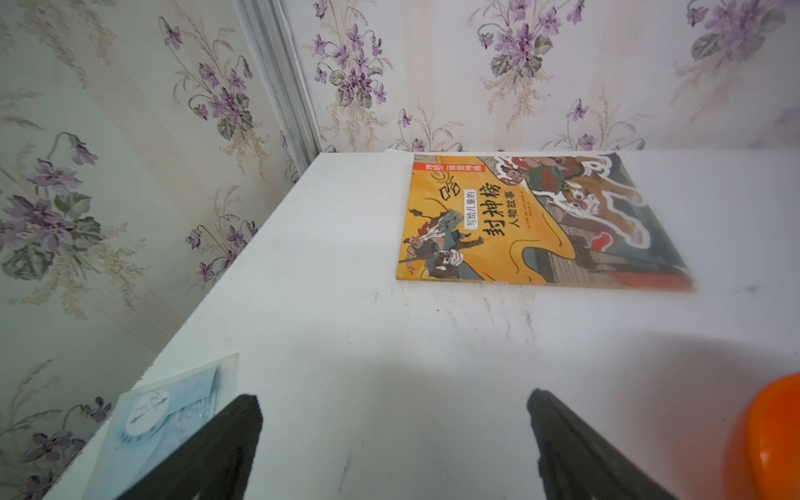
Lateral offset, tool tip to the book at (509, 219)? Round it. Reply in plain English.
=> 11cm right, approximately.
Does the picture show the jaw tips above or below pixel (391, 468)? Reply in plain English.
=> In the picture, the jaw tips are above pixel (391, 468).
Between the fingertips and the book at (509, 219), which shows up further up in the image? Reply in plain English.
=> In the image, the book at (509, 219) appears further up.
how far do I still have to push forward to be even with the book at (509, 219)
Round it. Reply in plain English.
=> About 20cm, forward only.
